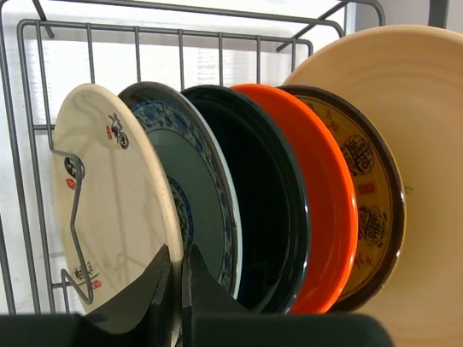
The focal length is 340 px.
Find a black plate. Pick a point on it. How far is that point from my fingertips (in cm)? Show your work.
Where the fingertips would meet: pixel (180, 251), depth ≈ 14.9 cm
Black plate: pixel (261, 160), depth ≈ 16.3 cm
Forward = object depth - fingertip depth = 16.3 - 14.9 = 1.4 cm
Right of the fingertips ≈ 3.9 cm
Down from the fingertips ≈ -4.2 cm
Total distance = √(forward² + right² + down²) = √(1.4² + 3.9² + (-4.2)²) = 5.9 cm
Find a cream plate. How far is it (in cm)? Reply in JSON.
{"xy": [400, 73], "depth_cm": 17.3}
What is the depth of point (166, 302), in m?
0.090
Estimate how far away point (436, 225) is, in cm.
17.1
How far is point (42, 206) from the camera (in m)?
0.245
